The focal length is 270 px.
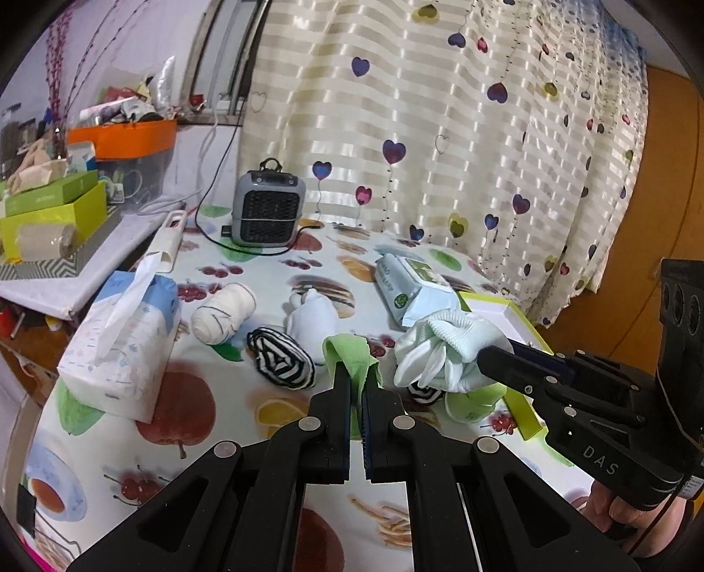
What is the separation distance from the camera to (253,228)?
421mm

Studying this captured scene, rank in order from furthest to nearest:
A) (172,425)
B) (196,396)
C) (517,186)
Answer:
(517,186)
(196,396)
(172,425)

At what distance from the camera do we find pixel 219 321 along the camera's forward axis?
0.822ft

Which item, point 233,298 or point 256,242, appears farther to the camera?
point 256,242

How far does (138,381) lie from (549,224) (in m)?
1.09

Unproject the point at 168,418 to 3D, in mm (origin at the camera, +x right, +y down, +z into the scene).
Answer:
(-162, 106, 184)

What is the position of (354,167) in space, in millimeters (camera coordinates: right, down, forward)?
(9, -317, 603)

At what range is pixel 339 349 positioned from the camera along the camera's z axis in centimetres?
12.2

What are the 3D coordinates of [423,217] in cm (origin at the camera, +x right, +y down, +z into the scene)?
(20.1, -22.7, 70.9)

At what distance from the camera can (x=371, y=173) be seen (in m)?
0.63

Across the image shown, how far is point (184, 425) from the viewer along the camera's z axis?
0.607ft

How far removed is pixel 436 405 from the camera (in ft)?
0.93

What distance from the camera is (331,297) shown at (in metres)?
0.40

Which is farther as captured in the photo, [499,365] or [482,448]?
[499,365]

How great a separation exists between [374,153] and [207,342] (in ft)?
1.90

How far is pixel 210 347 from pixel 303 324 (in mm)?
107

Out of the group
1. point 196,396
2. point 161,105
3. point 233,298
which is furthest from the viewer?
point 161,105

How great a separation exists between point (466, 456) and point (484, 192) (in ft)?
2.51

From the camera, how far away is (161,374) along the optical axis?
7.96 inches

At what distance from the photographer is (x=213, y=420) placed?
0.658 feet

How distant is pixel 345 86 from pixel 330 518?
0.71 meters

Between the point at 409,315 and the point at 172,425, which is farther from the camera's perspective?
the point at 409,315

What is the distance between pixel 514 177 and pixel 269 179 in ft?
2.34
